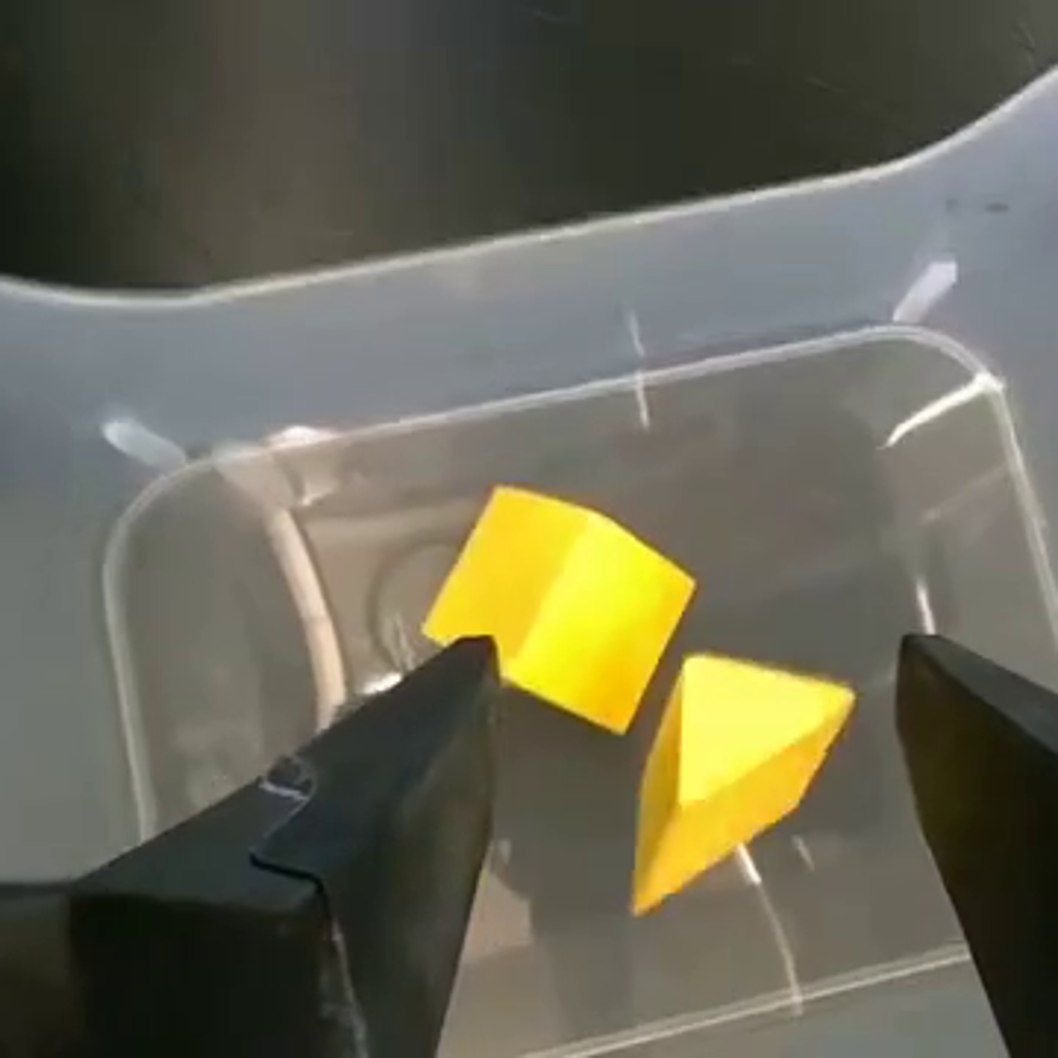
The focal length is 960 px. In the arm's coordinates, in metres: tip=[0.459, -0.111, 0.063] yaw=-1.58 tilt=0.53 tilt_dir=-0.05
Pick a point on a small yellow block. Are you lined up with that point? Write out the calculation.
Small yellow block: pixel (565, 589)
Spot straight below the gripper: (674, 686)
Gap right in the image ≈ -0.021 m
Gap up in the image ≈ 0.016 m
Image right, in the arm's axes = (cos(yaw), sin(yaw)) = (cos(-1.58), sin(-1.58)) = (-0.009, -1.000)
Image up, in the arm's axes = (-sin(yaw), cos(yaw)) = (1.000, -0.009)
Move = gap right · image right + gap up · image up = -0.021 · (-0.009, -1.000) + 0.016 · (1.000, -0.009) = (0.016, 0.021) m
New position = tip + move = (0.459, -0.111) + (0.016, 0.021) = (0.475, -0.090) m
Distance to move = √(0.016² + 0.021²) = 0.026 m
Lined up (within 0.02 m)? 0.026 ≥ 0.02, so no
